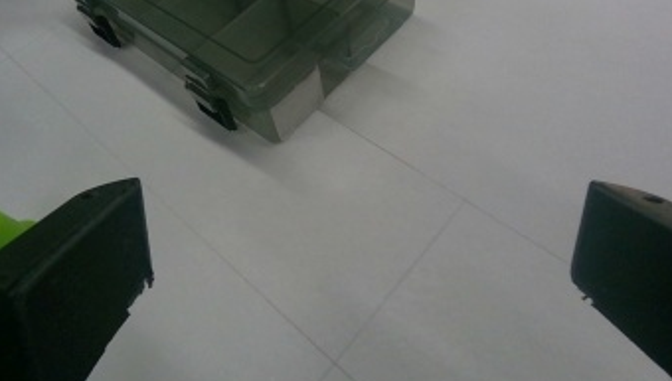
Question: Quick one: depth of pixel (453,235) in meters? Leave out the unit.
Answer: 0.19

Question: how far away is pixel (344,0) from the camera in this shot
Give it in meters. Leave out the unit.
Answer: 0.21

Question: Along the viewing direction, how far away is pixel (255,133) in meters? Leave out the unit.
Answer: 0.23

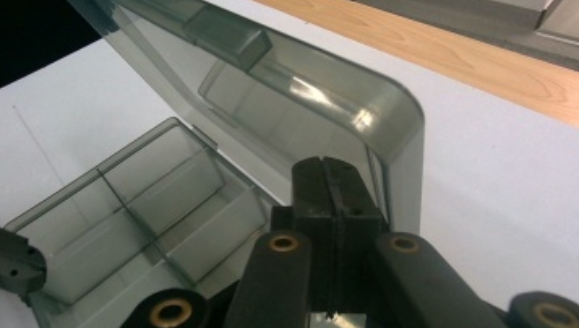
Question: Quick one: depth of pixel (135,194) in meters? Leave out the unit.
Answer: 0.27

Question: how far away is pixel (102,146) from the camera in this shot
Give it in meters. Leave out the unit.
Answer: 0.32

Question: Along the viewing direction, how far away is pixel (55,276) in meters? Leave out the unit.
Answer: 0.20

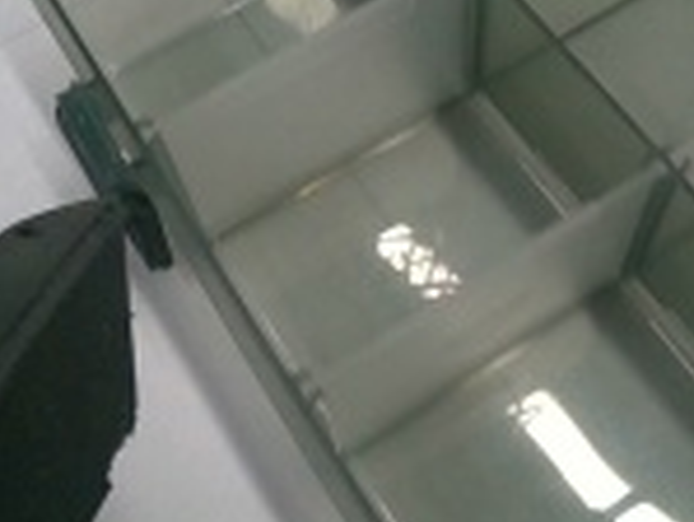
Question: Quick one: depth of pixel (589,109) in meters? Leave out the unit.
Answer: 0.16

Question: how far away is pixel (235,375) from the camera in this shot
Give it in meters. Leave out the unit.
Answer: 0.18

Question: Along the viewing direction, how far away is pixel (649,407) in meters? Leave out the unit.
Answer: 0.17

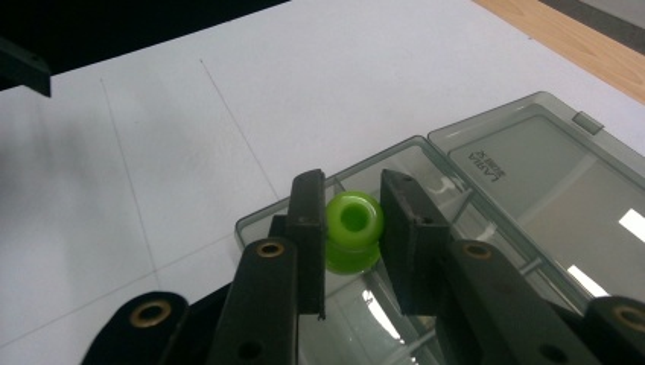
Question: Quick one: depth of the green spool at (350,228) in meters? Leave out the unit.
Answer: 0.10

Question: how far away is pixel (615,139) from the camera in this shot
Give it in meters. Leave out the unit.
Answer: 0.25

Question: Along the viewing direction, how far away is pixel (514,104) in meters? Leave out the unit.
Answer: 0.28

